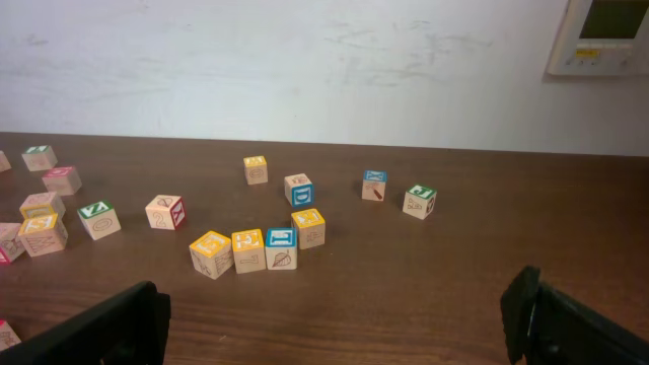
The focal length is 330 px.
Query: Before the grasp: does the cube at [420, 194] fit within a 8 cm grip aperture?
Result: Yep
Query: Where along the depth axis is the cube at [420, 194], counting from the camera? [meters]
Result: 0.42 m or so.
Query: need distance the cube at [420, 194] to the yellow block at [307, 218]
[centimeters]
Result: My estimate is 15 cm.
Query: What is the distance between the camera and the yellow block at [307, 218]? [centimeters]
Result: Close to 37 cm.
